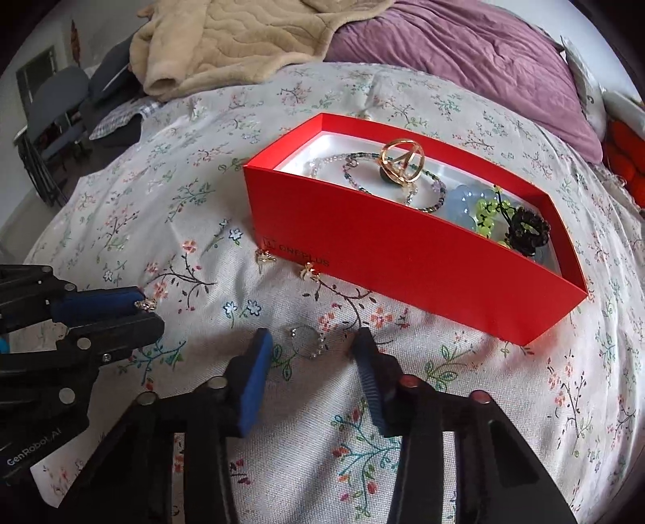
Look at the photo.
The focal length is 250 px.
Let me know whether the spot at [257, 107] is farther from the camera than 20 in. no
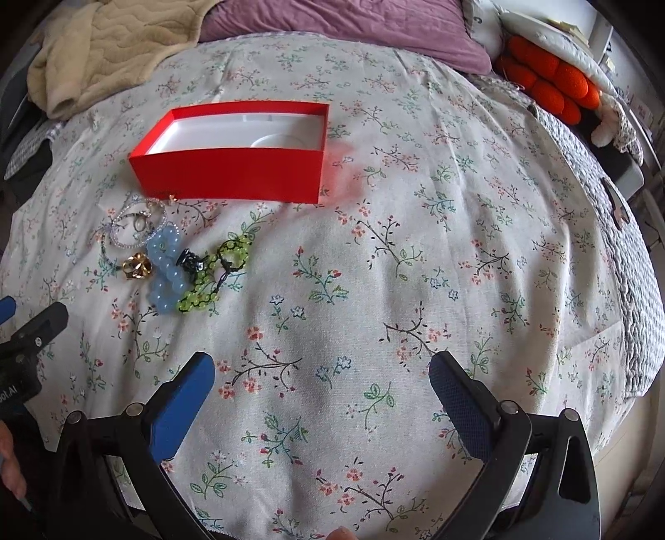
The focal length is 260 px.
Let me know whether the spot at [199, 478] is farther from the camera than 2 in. yes
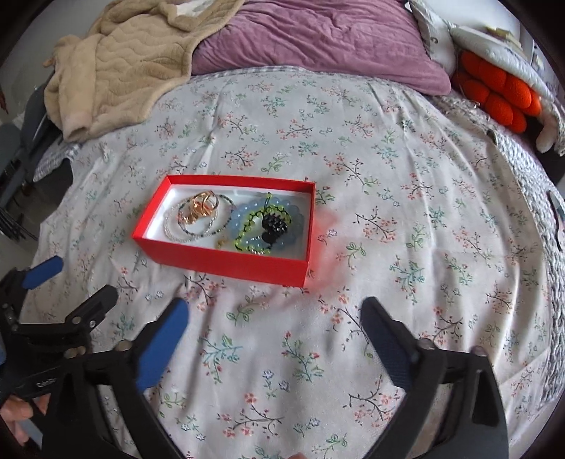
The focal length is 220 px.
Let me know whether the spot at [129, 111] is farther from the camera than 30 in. no
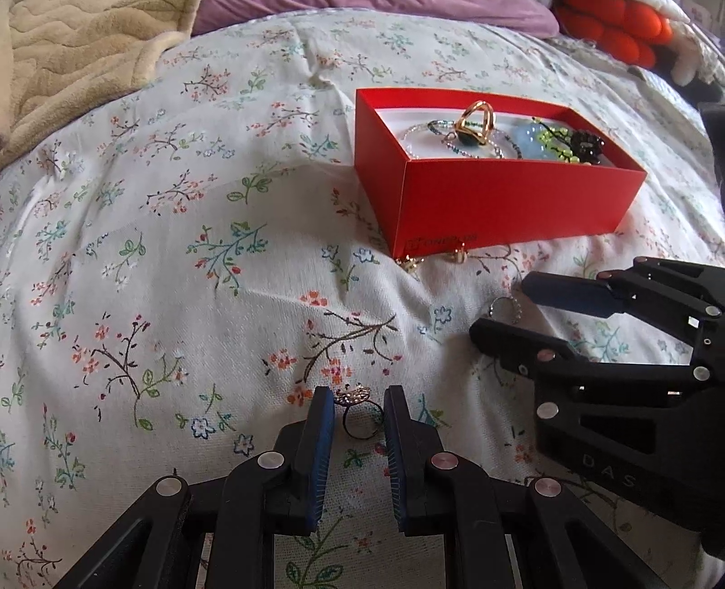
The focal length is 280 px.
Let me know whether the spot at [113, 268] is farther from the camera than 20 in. no
